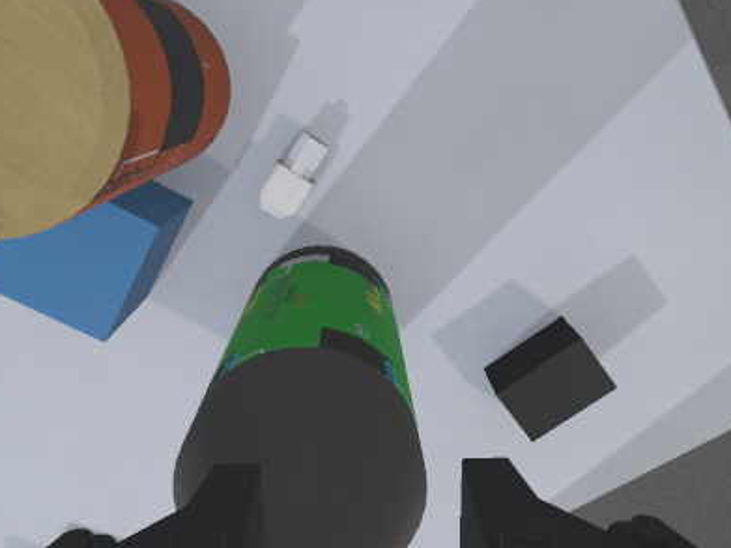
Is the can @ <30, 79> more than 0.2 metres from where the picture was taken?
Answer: no
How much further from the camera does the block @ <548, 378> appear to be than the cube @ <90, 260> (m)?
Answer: 0.045
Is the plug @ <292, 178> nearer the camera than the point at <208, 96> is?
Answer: no
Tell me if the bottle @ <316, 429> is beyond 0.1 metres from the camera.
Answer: yes
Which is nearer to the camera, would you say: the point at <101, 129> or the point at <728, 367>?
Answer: point at <101, 129>
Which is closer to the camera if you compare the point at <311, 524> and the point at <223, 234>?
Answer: point at <311, 524>
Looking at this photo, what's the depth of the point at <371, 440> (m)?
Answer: 0.138
